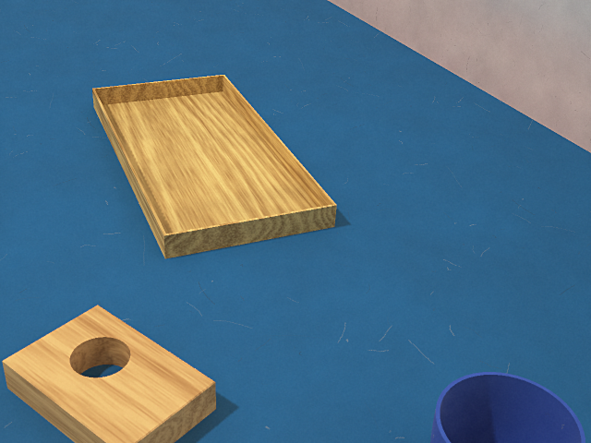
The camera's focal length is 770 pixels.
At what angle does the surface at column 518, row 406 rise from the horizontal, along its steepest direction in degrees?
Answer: 86
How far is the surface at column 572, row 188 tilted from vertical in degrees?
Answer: 90
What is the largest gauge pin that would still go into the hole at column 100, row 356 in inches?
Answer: 1.0
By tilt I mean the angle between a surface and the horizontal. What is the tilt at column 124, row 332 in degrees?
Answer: 0
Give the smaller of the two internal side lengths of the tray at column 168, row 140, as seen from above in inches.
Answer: 4.0
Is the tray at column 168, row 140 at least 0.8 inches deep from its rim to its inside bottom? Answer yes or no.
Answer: No
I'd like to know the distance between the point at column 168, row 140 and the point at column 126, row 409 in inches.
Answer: 10.6
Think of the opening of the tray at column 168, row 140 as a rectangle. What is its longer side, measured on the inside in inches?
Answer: 8.2
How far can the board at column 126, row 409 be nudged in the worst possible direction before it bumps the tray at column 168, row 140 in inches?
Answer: 2.6
